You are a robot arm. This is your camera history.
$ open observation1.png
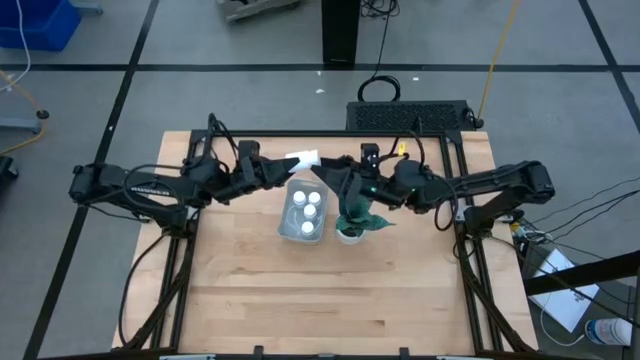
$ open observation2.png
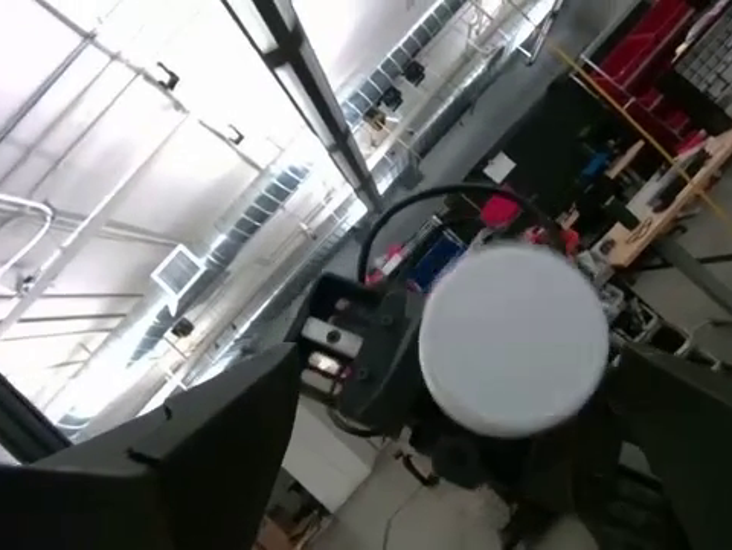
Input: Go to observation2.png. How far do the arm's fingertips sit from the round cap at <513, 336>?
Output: about 0.019 meters
